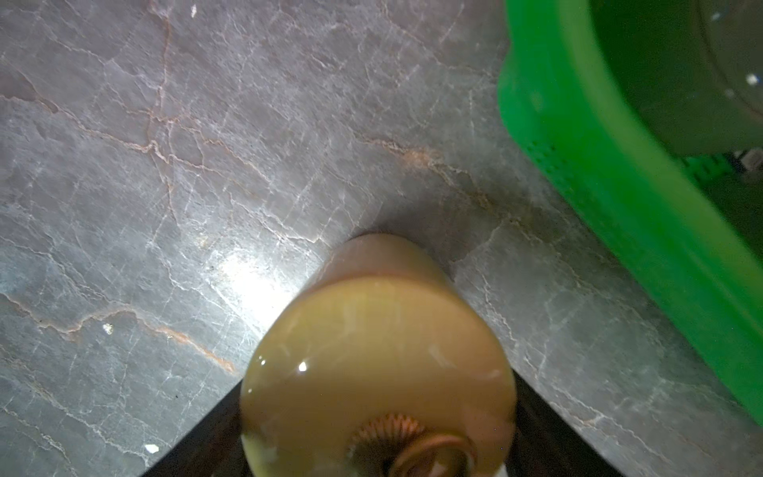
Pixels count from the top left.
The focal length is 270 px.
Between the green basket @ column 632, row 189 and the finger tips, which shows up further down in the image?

In the image, the finger tips appear further down.

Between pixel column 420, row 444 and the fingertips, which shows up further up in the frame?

The fingertips are further up in the frame.

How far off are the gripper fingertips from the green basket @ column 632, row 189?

I'd put it at 9.0 cm.

